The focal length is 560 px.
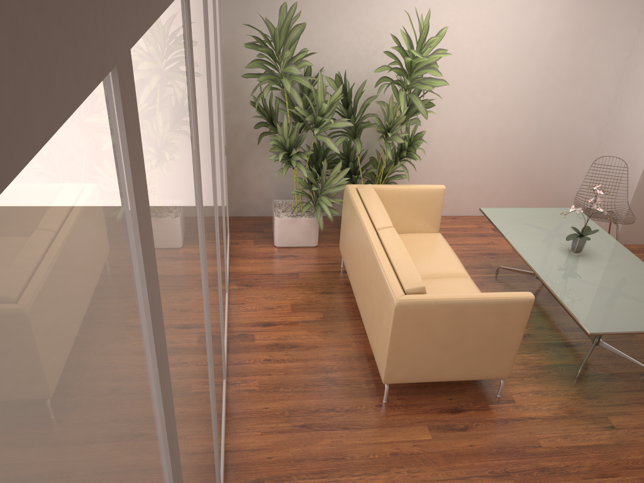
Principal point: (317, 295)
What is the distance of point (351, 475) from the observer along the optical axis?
3112 mm

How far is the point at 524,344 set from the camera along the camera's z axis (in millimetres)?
4229

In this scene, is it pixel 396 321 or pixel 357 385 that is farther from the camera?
pixel 357 385

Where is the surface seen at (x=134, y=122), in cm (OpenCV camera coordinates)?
(-24, -22, 71)

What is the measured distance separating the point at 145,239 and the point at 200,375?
3.29ft

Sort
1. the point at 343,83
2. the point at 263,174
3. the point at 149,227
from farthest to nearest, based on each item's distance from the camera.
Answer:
the point at 263,174 > the point at 343,83 > the point at 149,227

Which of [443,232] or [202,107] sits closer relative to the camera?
[202,107]

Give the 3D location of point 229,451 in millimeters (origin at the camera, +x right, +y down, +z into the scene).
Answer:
(-510, 901, 3210)

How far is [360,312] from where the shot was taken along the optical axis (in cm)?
413

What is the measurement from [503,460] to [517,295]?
3.18 feet

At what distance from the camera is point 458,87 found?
5.40 metres

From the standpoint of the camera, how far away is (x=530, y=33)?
5.20m

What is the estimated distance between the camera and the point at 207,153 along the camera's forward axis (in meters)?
2.35

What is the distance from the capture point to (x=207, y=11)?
2.47 metres

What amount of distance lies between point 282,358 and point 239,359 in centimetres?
30

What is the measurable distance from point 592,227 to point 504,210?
73 centimetres

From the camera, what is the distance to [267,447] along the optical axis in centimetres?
325

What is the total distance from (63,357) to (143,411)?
0.35 metres

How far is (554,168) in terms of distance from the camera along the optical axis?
5992 mm

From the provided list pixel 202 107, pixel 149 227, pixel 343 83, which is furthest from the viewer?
pixel 343 83

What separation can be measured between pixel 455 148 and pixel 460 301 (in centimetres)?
300

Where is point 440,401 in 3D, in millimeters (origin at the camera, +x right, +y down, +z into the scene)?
(806, 698, 3651)

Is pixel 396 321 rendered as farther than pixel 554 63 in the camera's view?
No
